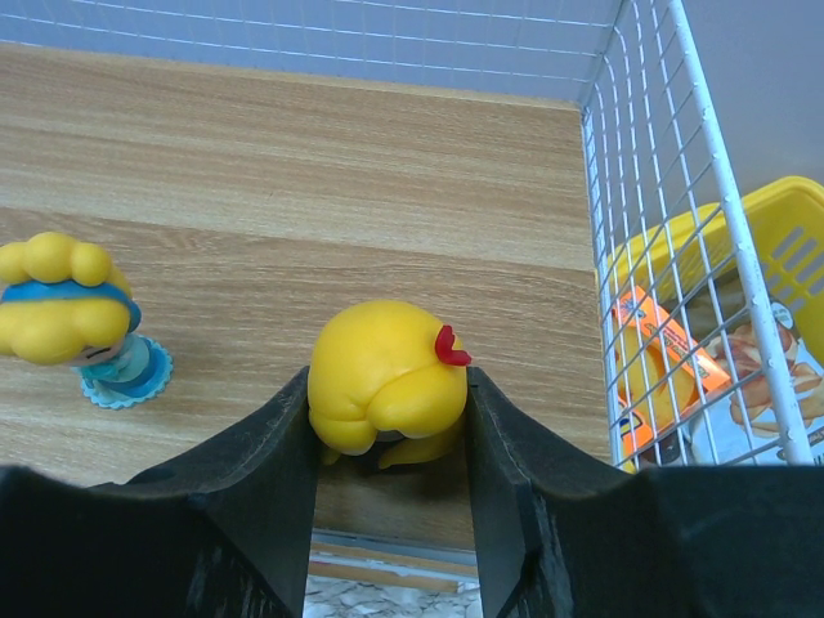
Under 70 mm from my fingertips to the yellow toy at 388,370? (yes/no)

yes

